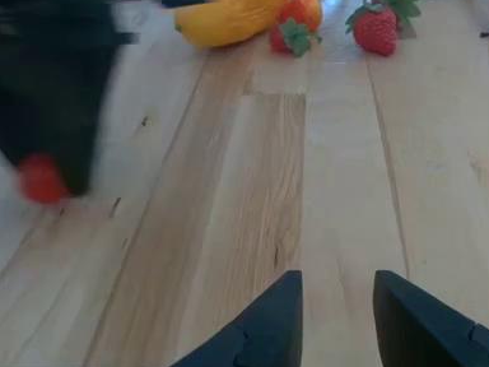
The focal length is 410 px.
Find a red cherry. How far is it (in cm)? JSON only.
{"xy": [42, 186], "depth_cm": 19.2}
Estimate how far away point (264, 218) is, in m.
0.193
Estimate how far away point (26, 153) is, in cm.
18.9
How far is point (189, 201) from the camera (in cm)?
20.4
